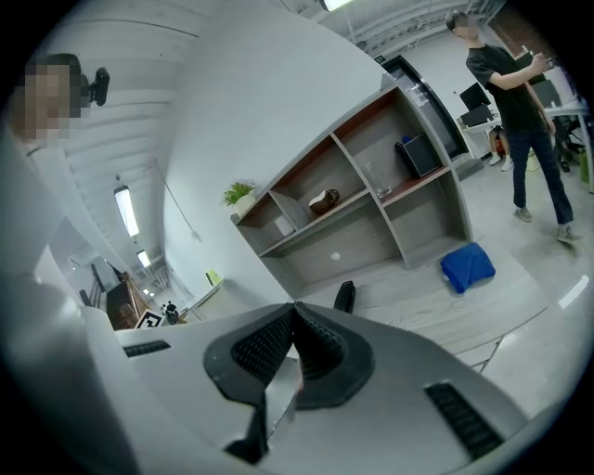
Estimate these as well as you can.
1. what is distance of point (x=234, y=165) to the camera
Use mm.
756
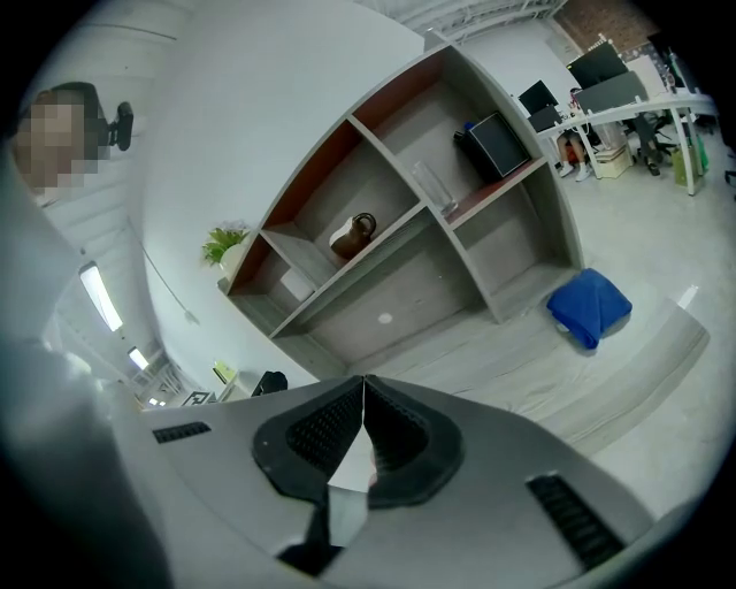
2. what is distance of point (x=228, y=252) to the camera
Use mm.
451
